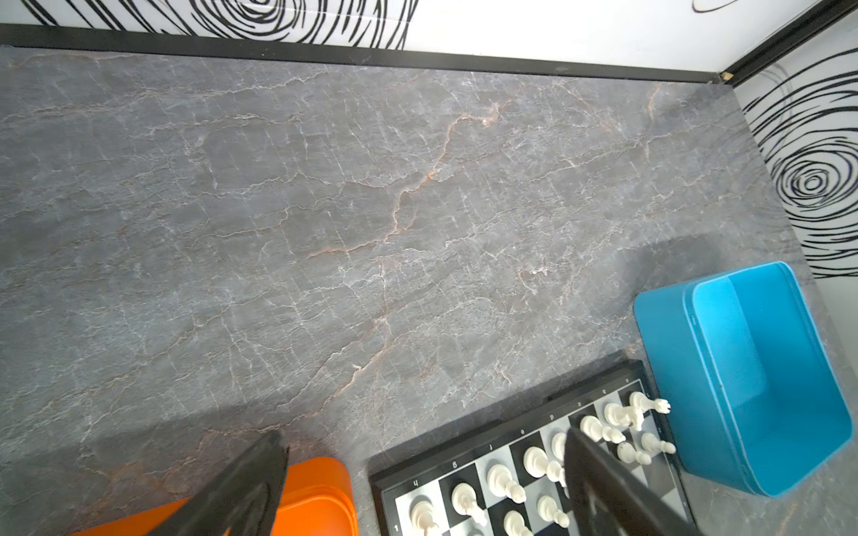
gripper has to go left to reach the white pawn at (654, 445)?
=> No.
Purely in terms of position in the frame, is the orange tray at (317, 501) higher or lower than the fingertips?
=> Lower.
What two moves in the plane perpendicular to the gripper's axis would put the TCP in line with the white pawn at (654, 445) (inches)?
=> 8.2 right, 6.5 down
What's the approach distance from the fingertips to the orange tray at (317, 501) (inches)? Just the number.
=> 1.2
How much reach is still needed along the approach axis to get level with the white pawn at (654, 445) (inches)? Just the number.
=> 4.5
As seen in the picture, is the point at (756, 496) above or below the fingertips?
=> Below.
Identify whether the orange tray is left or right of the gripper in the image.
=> left
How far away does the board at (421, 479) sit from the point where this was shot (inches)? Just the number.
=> 8.5
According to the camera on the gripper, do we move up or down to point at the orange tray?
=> down
